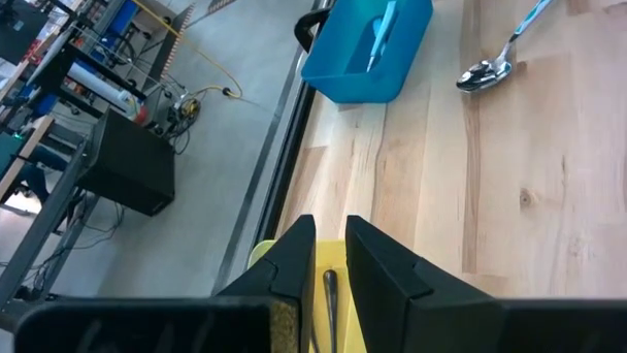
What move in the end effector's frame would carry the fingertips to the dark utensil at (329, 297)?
Right 2.0 cm, down 18.5 cm, forward 18.2 cm.
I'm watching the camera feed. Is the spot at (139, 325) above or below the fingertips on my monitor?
Below.
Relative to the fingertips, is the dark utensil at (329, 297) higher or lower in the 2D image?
Lower.
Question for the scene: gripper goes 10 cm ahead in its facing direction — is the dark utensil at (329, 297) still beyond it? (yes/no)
Yes.
